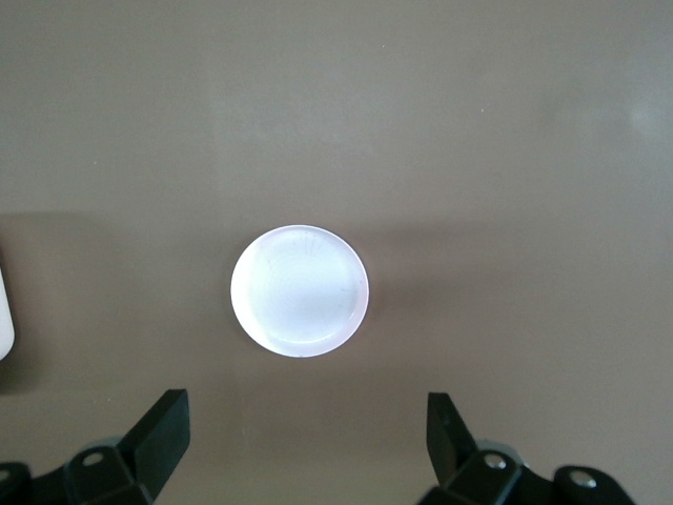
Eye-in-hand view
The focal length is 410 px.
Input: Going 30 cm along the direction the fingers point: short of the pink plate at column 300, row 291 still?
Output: Yes.
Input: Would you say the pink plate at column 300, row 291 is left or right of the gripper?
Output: Left.
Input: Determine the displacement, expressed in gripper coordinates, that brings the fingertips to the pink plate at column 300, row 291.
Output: Left: 3.9 cm, then down: 3.8 cm, then forward: 39.7 cm.
